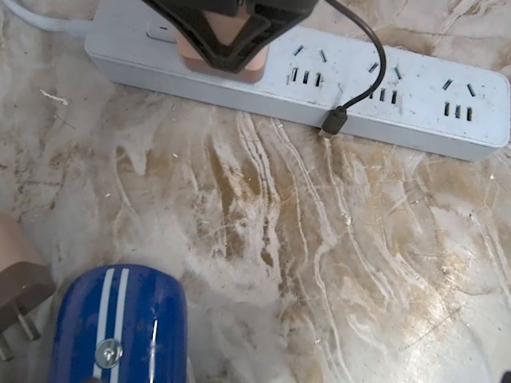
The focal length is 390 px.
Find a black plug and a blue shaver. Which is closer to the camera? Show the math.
Black plug: pixel (336, 116), depth: about 20.3 cm
Blue shaver: pixel (119, 340), depth: about 16.0 cm
Compare the depths: 16.0 < 20.3
Closer: blue shaver
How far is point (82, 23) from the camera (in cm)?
22.8
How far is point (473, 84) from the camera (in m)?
0.21
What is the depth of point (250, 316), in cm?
19.6
